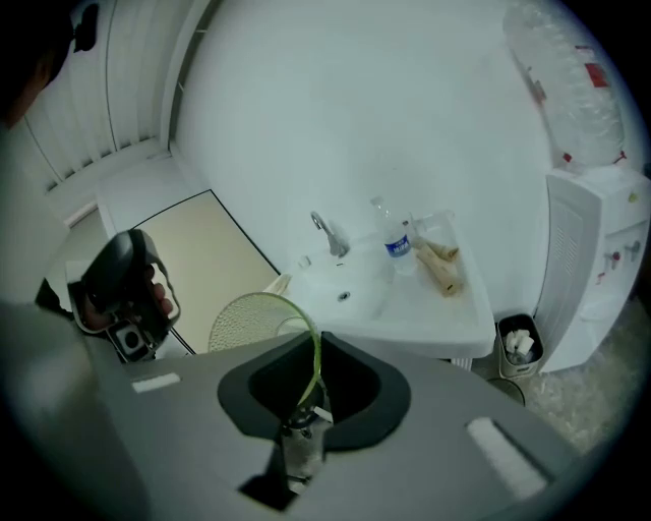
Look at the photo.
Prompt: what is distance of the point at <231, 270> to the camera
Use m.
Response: About 1.116m.

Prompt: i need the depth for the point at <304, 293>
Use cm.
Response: About 84.4cm.

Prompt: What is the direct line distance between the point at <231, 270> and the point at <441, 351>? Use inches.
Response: About 51.6in.

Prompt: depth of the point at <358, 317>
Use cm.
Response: About 54.5cm.

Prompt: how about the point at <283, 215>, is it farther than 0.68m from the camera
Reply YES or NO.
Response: YES.

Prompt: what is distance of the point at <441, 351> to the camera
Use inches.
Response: About 7.5in.

